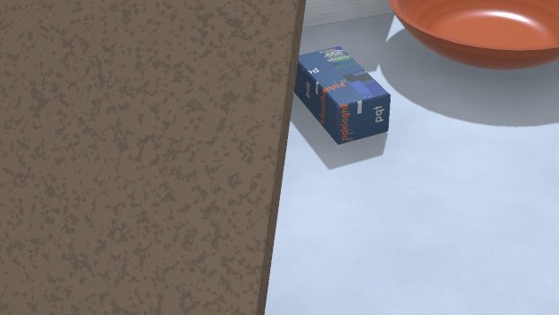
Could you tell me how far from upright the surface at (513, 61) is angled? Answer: Approximately 38 deg
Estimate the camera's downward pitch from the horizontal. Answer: Approximately 36 deg
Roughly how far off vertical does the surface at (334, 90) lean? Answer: Approximately 90 deg
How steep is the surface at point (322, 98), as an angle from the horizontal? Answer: Approximately 89 deg
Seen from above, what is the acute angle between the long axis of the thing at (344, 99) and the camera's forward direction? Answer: Approximately 21 deg
